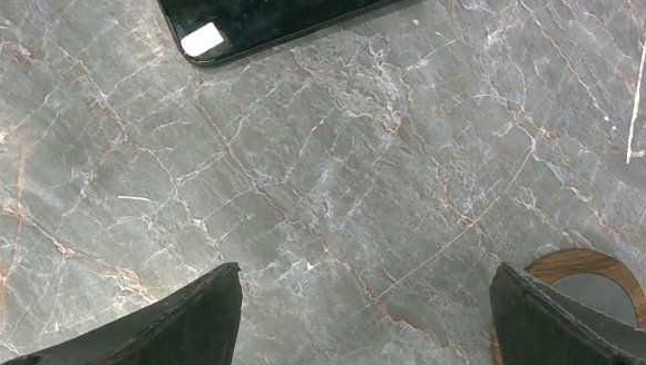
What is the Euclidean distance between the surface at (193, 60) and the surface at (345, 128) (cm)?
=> Somewhere around 7.4 centimeters.
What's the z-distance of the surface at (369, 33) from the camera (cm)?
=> Approximately 23.3 centimeters.
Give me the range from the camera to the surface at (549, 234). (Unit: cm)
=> Maybe 24.5 centimeters.
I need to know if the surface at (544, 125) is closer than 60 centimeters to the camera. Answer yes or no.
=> yes
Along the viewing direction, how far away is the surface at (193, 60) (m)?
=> The camera is 0.221 meters from the surface at (193, 60).
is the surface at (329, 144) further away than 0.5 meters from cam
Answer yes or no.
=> no
